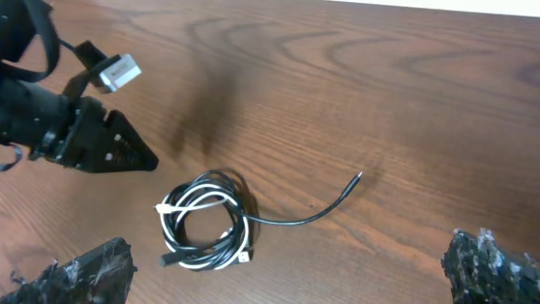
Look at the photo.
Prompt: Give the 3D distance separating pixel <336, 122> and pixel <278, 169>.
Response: Close to 9.7 cm.

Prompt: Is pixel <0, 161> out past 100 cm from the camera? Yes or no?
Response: no

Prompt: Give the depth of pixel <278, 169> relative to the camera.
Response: 40.1 cm, roughly.

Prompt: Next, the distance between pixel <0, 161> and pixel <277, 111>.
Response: It's about 54.7 cm.

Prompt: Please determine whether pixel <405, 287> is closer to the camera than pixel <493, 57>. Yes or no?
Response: yes

